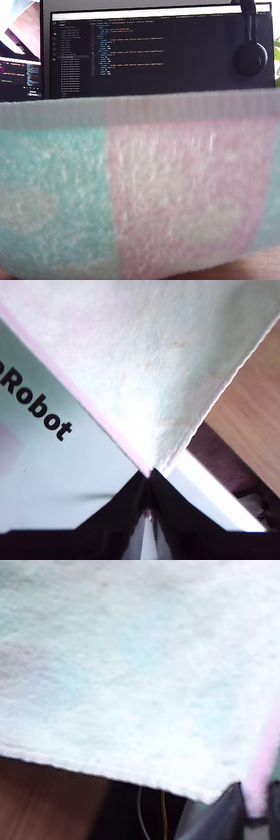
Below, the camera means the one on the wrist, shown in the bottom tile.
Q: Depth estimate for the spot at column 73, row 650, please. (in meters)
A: 0.215 m from the camera.
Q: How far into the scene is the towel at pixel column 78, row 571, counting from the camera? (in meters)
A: Approximately 0.221 m.
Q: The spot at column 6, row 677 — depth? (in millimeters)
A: 218 mm from the camera.
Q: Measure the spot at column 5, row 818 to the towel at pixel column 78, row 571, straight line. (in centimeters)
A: About 10.1 cm apart.
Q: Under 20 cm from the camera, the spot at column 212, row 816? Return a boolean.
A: True
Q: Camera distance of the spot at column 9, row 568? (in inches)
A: About 8.7 in.
